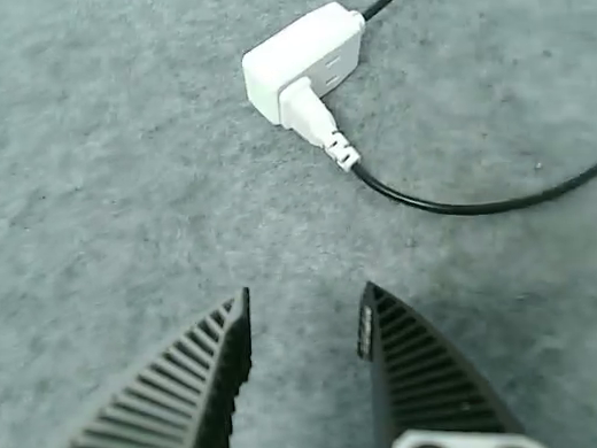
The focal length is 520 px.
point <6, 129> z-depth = 9.1 in
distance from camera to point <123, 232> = 8.1 in
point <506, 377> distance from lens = 6.8 in
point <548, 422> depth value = 6.6 in
